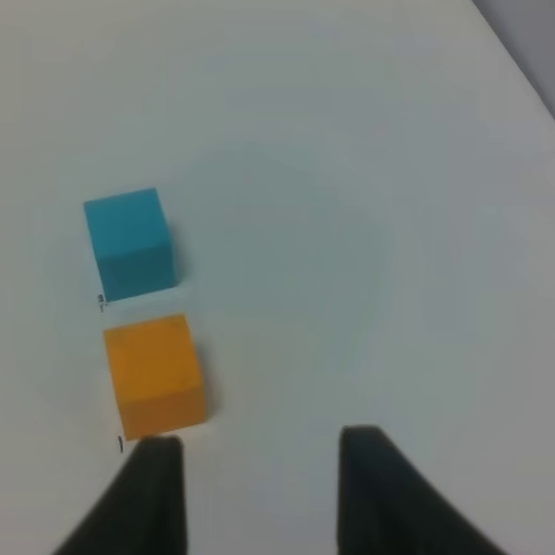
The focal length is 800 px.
Operator: Based on this photo, does the end effector appear right of the orange block @ column 156, row 376? Reply YES or NO.
Robot: YES
Operator: which way should the gripper go, right or left, to give the blue cube @ column 127, row 223 more room?
Robot: right
Operator: Down or up in the picture: which way must the orange block @ column 156, row 376 go to end up at the blue cube @ column 127, row 223?
Robot: up
